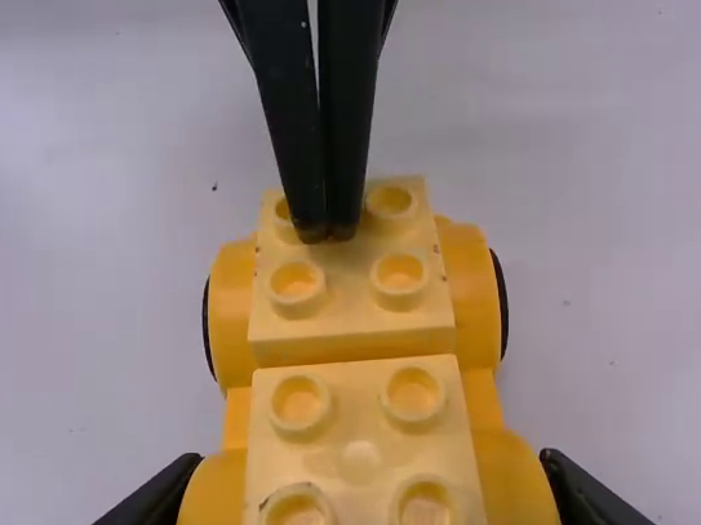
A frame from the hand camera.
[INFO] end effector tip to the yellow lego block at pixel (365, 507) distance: 0.032 metres
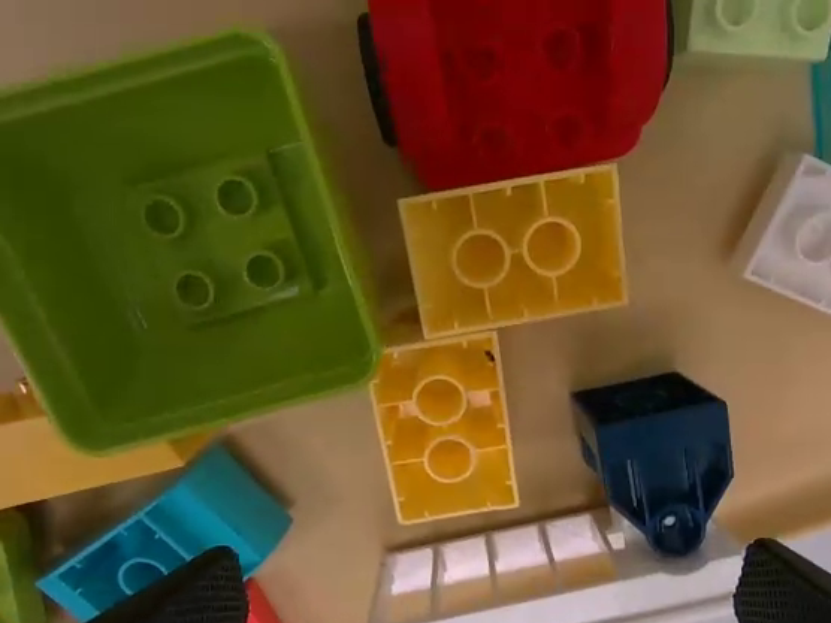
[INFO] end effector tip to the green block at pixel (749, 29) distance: 0.121 metres
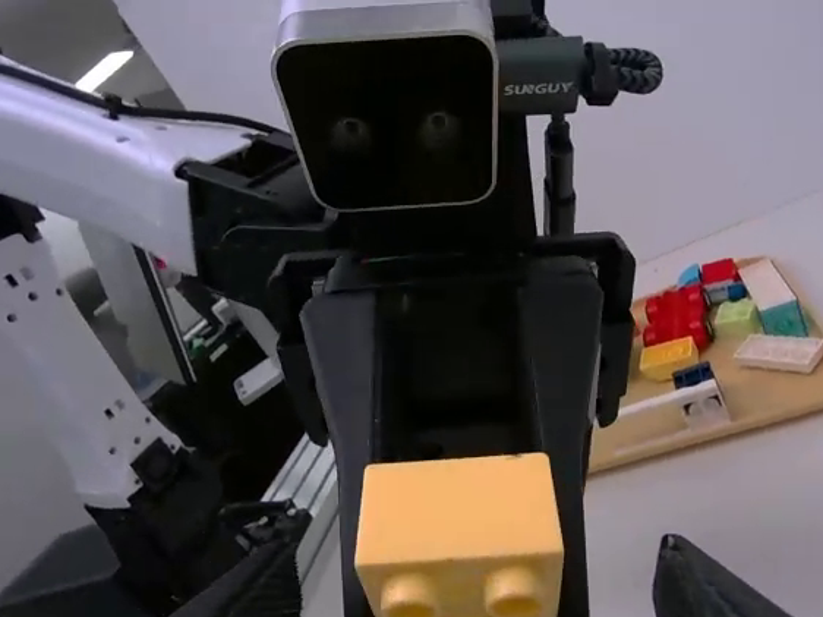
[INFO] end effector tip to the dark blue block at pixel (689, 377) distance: 0.411 metres
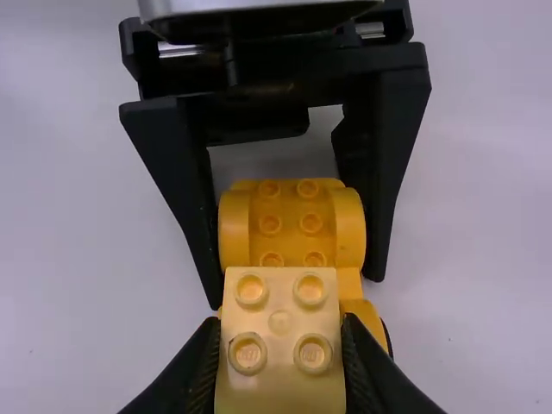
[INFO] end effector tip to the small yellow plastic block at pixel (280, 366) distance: 0.011 metres
